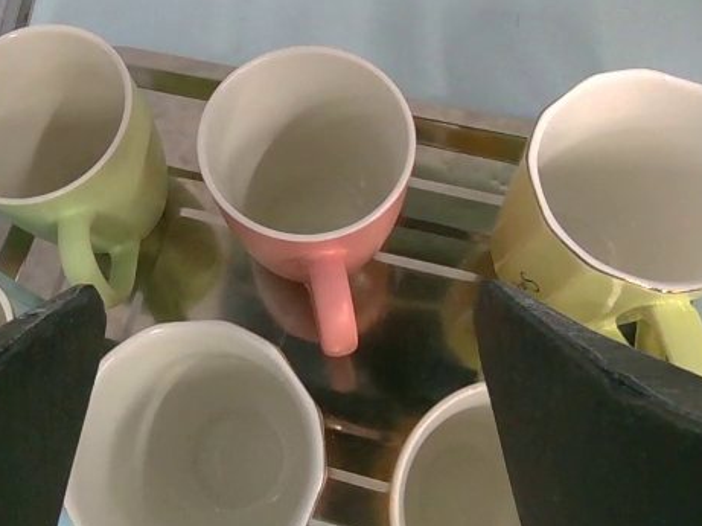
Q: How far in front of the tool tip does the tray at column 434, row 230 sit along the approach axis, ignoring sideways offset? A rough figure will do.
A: Roughly 13cm.
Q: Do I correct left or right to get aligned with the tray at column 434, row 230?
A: Right, that's it.
